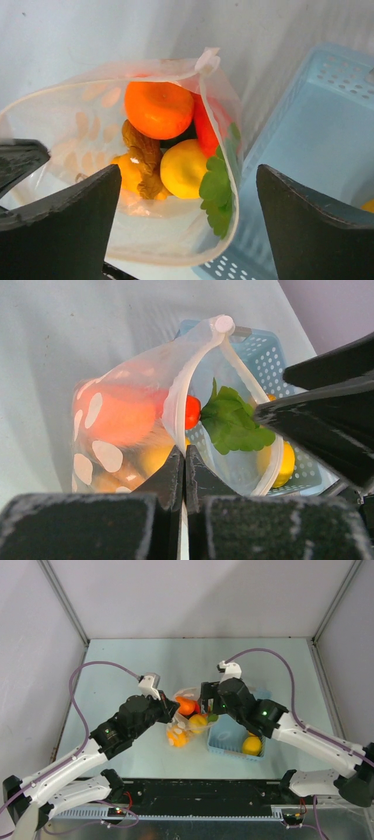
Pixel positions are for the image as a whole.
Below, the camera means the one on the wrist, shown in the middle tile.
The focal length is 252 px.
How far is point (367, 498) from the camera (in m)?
0.427
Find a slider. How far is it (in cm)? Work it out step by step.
Pixel: (225, 323)
Edge pixels: (214, 328), (233, 320)
Apparent span = √((233 - 214)² + (328 - 320)²) = 21 px
Actual span ≈ 1.7 cm
Depth = focal length × actual span / apparent span = 252 × 1.7 / 21 = 20.4 cm
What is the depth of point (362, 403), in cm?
13.5
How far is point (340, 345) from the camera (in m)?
0.681
